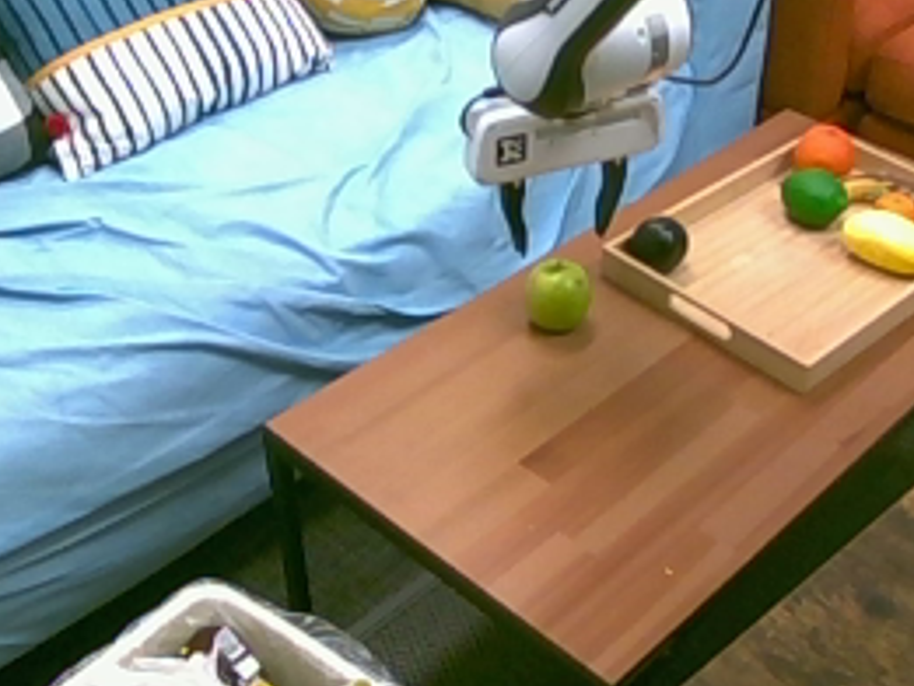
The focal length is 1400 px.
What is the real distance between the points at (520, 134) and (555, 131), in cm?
3.6
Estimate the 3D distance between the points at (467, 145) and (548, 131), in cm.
7.7
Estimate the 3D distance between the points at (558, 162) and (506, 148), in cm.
6.1
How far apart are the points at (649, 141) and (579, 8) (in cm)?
31.9
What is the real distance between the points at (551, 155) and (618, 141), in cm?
7.0
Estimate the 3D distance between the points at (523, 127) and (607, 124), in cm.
9.0
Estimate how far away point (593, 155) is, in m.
1.355
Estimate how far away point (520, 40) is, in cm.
112.7
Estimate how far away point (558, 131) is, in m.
1.326
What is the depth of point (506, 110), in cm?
129.6
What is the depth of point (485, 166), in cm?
131.1
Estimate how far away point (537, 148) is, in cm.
132.4
